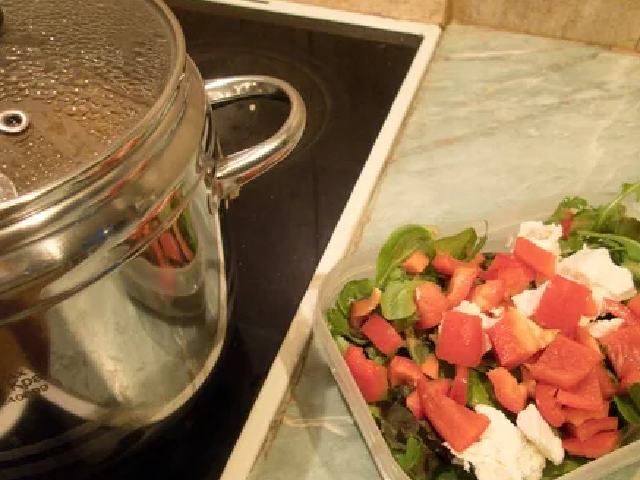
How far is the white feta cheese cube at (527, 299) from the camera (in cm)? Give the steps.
Opposite edges: (512, 301), (548, 283)
Physical span ~ 3.6 cm
Span in pixels = sqrt((548 - 512)**2 + (301 - 283)**2) = 40 px
Focal length ~ 660 px
Distance = focal length * physical span / span in pixels = 660 * 3.6 / 40 = 59.4 cm
